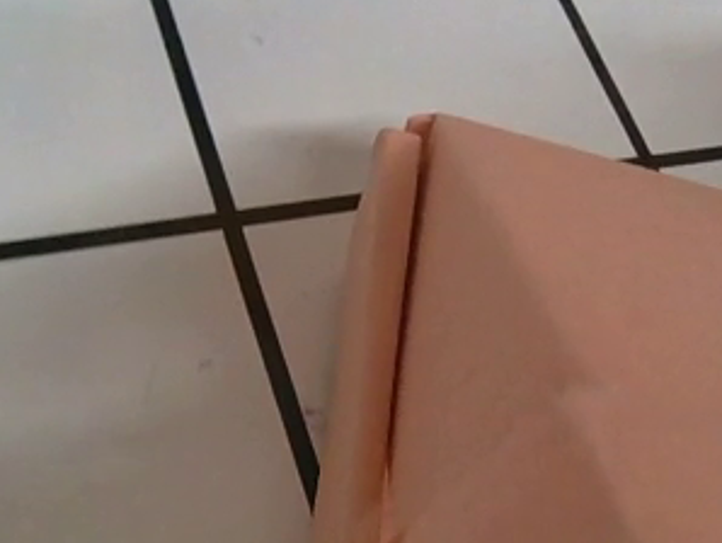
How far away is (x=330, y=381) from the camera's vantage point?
6.93 inches

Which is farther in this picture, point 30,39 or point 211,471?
point 30,39

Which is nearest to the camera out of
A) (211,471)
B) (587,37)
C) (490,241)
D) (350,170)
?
(490,241)

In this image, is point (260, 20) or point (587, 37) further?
point (587, 37)

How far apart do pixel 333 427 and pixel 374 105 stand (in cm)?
8.2

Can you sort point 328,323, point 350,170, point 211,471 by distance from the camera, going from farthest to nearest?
point 350,170
point 328,323
point 211,471

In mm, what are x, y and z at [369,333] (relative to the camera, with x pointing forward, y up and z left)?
(156, -10, -2)

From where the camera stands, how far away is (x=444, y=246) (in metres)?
0.147

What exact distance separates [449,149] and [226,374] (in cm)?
5.6

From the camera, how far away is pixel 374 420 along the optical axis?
14.7 cm

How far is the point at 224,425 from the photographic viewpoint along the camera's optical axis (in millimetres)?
167

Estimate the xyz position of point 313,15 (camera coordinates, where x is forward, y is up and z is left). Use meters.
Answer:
(0.223, 0.057, 0.010)

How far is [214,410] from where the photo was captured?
6.61 inches

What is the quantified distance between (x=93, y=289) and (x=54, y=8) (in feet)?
0.217

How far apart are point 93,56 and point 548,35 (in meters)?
0.107

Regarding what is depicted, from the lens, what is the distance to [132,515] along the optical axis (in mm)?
156

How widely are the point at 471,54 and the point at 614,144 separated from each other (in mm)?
39

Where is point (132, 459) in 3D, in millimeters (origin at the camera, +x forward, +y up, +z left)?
(160, -31, 38)

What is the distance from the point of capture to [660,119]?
0.232m

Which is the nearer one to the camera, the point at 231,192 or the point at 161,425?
the point at 161,425

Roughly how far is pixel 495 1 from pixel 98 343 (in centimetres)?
13.1

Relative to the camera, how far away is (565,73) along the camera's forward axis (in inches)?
9.14

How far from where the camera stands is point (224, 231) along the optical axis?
0.188 meters
